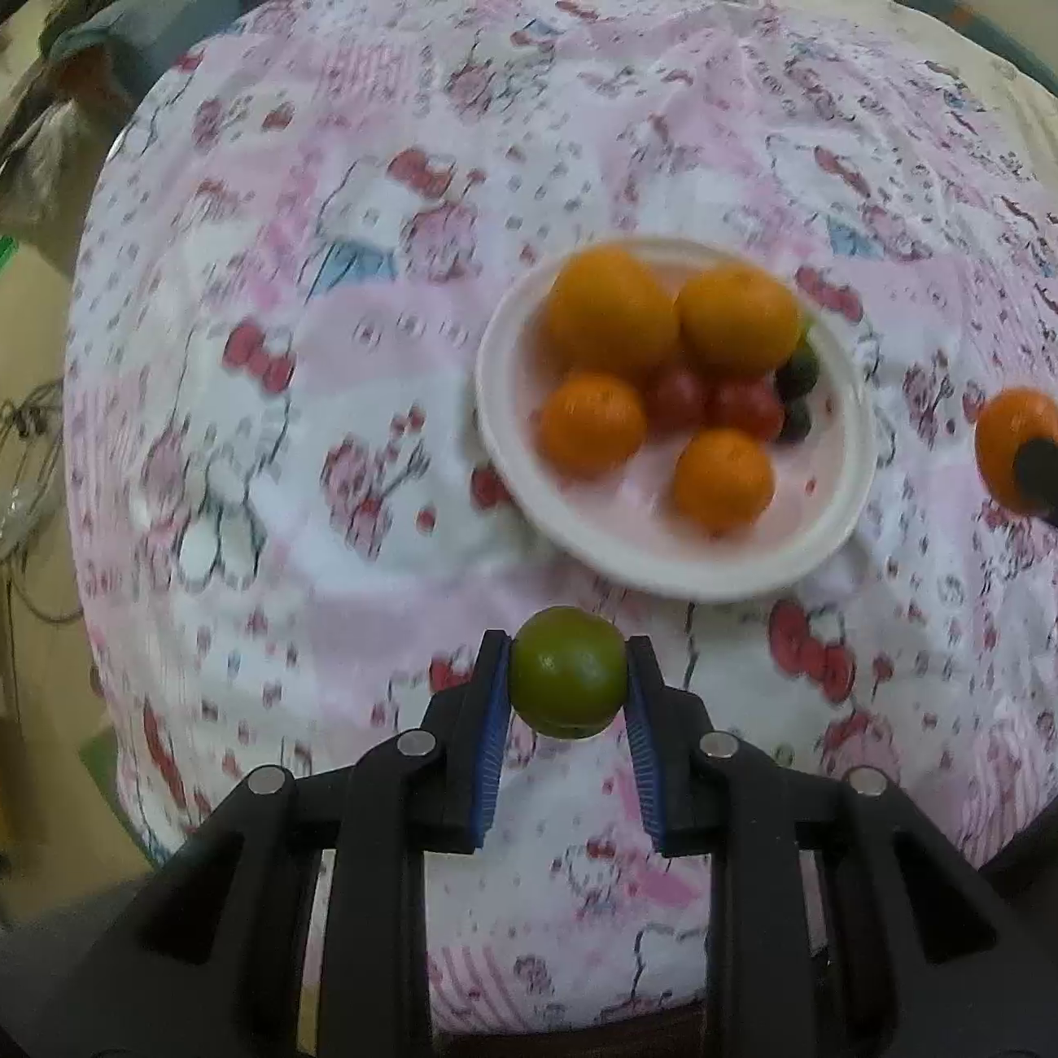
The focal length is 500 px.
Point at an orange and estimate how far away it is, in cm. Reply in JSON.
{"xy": [722, 487], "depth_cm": 20.0}
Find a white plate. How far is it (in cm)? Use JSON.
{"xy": [618, 523], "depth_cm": 21.7}
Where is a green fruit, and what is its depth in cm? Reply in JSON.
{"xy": [568, 681], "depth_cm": 10.4}
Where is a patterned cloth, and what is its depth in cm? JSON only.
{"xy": [301, 541], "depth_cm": 19.6}
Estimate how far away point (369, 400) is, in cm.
21.5
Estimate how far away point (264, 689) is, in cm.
17.7
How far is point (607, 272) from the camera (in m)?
0.199
